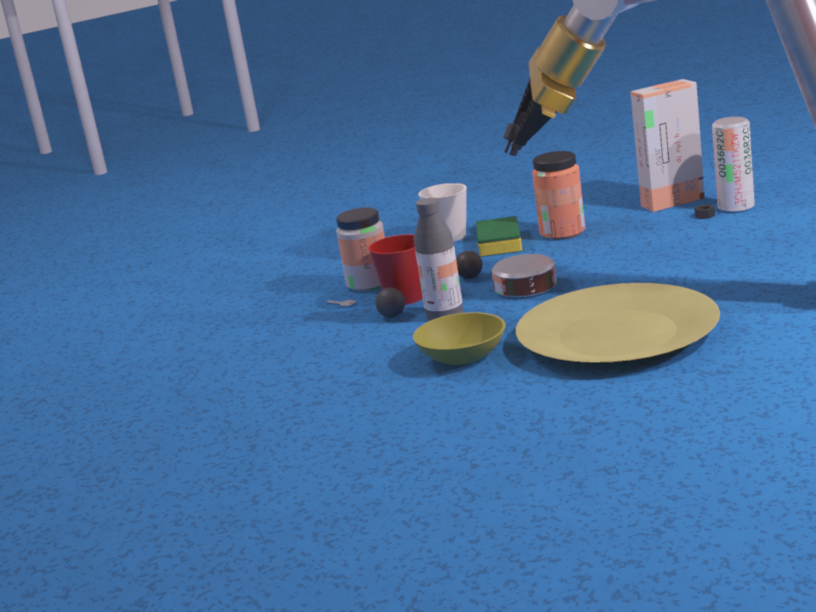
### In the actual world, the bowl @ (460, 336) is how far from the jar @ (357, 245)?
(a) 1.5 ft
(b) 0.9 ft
(b) 0.9 ft

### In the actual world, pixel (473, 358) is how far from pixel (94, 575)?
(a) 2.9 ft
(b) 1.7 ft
(b) 1.7 ft

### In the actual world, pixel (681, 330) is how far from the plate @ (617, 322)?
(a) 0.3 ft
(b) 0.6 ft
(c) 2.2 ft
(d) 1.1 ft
(a) 0.3 ft

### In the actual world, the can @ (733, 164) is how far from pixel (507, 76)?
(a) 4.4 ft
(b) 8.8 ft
(a) 4.4 ft

